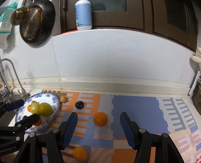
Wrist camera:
1. Please tell me the depth of the patterned orange-and-blue mat at 132,113 as seen from the camera.
0.255m
2. Let me know the depth of pixel 50,85.
0.382m
3. Out of pixel 73,56 and pixel 149,118, which one is the farther away?
pixel 73,56
4. Would pixel 118,90 be farther from the viewpoint than pixel 98,154? True or false?
true
5. Find the depth of pixel 137,122.
0.223m
